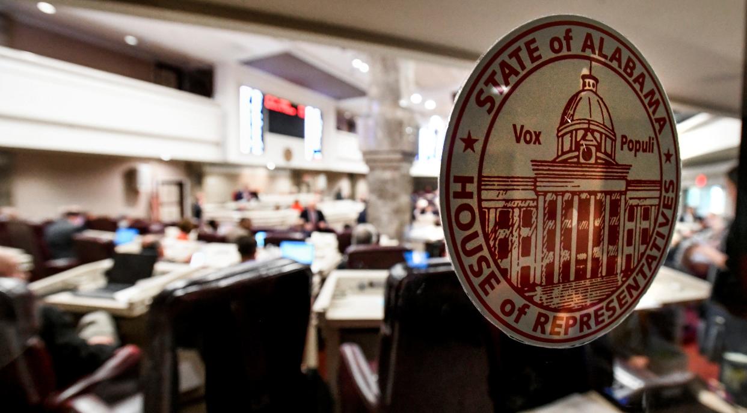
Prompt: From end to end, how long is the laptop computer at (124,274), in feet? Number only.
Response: 1.2

